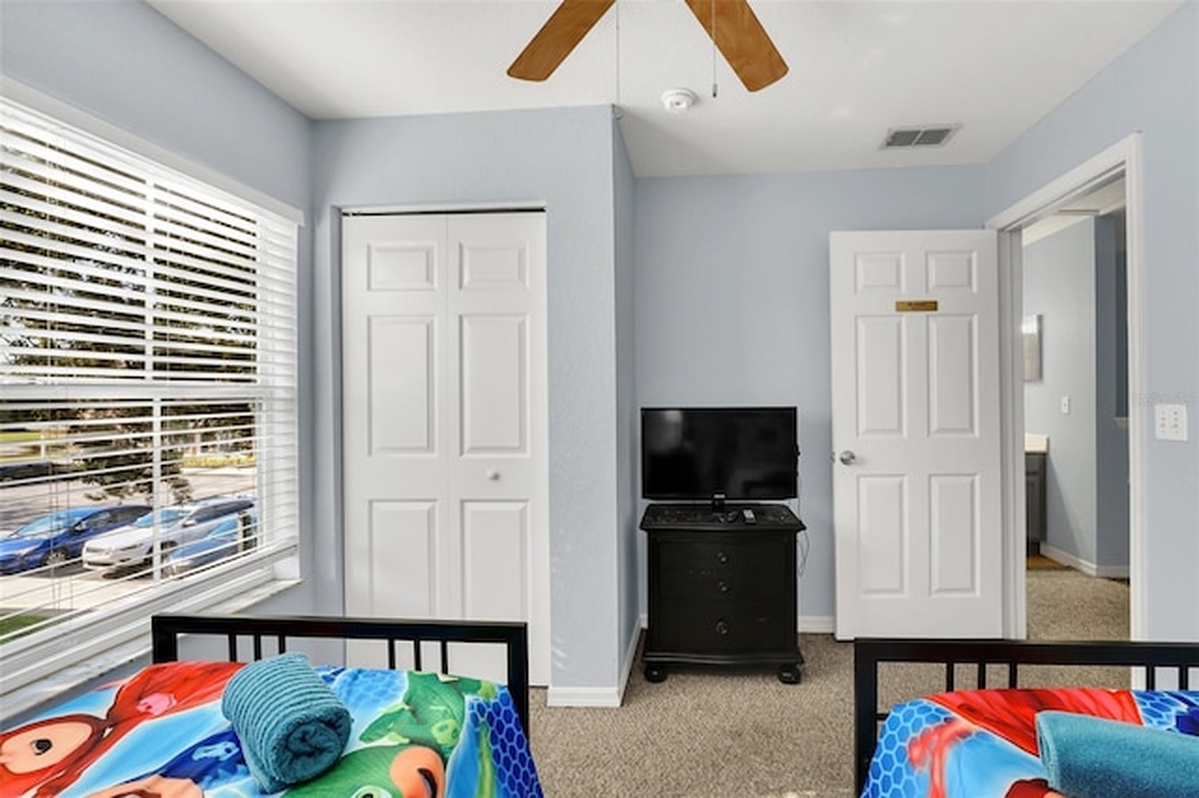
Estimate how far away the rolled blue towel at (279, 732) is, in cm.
111.7
